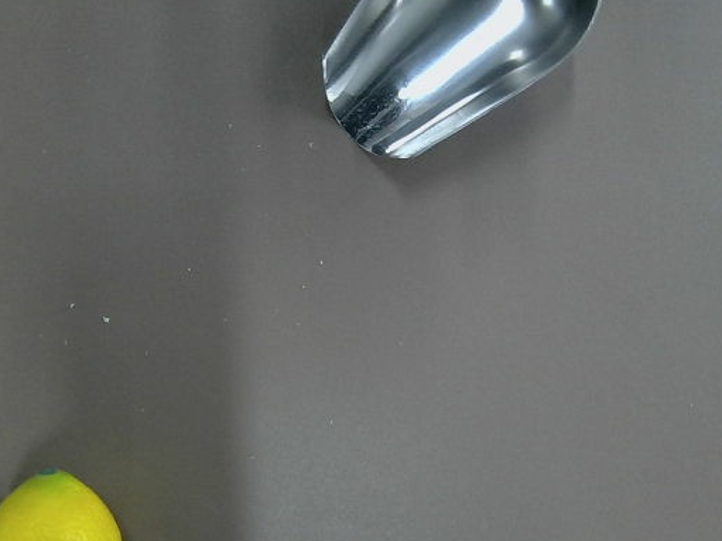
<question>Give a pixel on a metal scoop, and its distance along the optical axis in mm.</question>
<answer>(471, 40), 327 mm</answer>
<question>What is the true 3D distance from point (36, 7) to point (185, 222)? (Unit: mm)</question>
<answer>Approximately 137 mm.</answer>
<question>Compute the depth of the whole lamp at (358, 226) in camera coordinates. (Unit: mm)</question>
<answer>I can't answer that: there isn't a whole lamp in the photo.</answer>
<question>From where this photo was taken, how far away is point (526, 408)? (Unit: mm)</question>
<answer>The depth is 358 mm.</answer>
